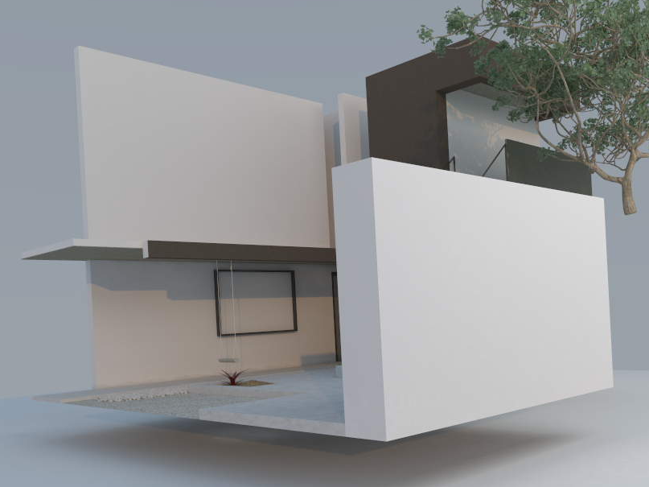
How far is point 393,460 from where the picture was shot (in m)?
7.97

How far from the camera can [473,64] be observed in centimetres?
1279

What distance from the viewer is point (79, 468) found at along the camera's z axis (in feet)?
28.5

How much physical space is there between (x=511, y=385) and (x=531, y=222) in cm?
178

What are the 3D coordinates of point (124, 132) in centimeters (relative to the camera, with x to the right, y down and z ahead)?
(-352, -193, 1297)

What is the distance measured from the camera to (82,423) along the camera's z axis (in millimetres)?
12885

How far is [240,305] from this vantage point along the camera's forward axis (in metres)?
14.2

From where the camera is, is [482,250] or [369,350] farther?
[482,250]

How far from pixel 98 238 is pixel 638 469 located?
9.24 metres

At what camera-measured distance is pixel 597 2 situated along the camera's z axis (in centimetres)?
979

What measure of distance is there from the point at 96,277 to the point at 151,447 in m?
3.58

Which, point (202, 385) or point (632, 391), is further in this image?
point (632, 391)

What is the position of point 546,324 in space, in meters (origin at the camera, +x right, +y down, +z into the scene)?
(2.43, 0.88, 7.62)

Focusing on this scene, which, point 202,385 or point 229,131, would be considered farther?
point 229,131

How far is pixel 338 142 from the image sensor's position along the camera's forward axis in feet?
55.5

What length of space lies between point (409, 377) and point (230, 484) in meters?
2.55

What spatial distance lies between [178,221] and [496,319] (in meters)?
7.94

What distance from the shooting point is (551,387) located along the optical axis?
7.57 meters

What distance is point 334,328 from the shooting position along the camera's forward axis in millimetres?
15899

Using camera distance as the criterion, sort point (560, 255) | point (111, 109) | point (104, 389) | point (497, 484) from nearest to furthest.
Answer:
point (497, 484)
point (560, 255)
point (104, 389)
point (111, 109)

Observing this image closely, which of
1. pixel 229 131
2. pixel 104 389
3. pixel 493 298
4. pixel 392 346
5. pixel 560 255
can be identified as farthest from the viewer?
pixel 229 131

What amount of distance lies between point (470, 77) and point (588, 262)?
5.45m

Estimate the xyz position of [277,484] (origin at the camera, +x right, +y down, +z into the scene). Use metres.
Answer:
(-0.50, 2.48, 7.16)
